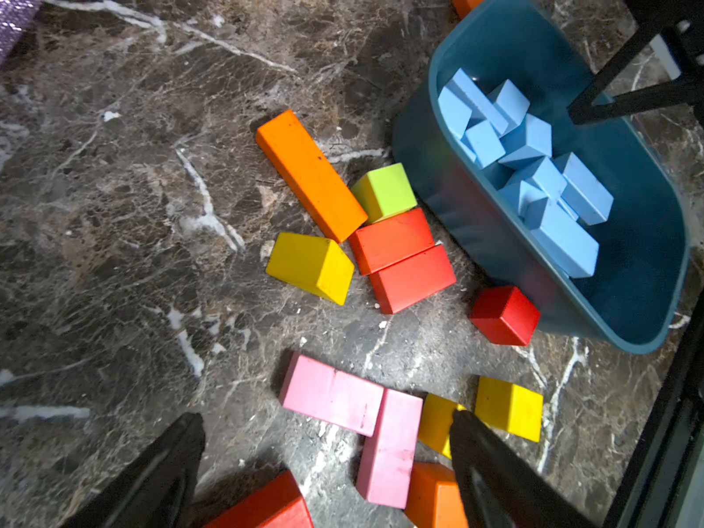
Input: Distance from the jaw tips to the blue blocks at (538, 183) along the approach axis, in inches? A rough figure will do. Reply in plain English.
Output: For the fingertips to be even with the blue blocks at (538, 183), the arm must advance 6 in.
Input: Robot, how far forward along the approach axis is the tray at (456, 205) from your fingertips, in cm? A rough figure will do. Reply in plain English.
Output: Moving straight along its axis, the tool tip reaches the level of the tray at (456, 205) after 13 cm.
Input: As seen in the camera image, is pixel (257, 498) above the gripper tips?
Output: No.
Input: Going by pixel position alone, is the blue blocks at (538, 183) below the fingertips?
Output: No.
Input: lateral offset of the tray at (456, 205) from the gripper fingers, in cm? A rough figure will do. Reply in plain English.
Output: For the fingers to line up with the tray at (456, 205), the hand should shift 9 cm right.
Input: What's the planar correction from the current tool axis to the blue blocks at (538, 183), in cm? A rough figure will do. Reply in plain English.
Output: The in-plane displacement from the gripper axis to the blue blocks at (538, 183) amounts to 17 cm right and 3 cm up.
